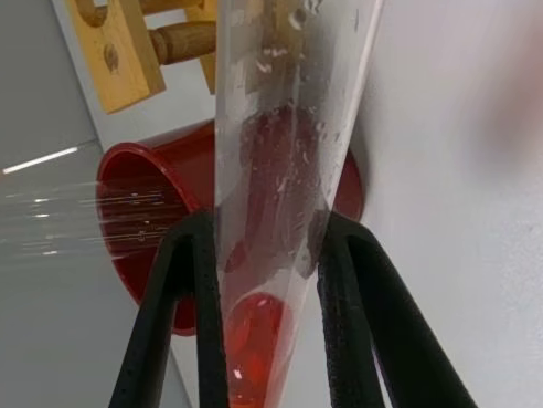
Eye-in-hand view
The spot at pixel <36, 348> sits 448 mm from the camera.
The spot at pixel <469, 299> sits 292 mm from the camera.
The spot at pixel <413, 148> sits 289 mm from the camera.
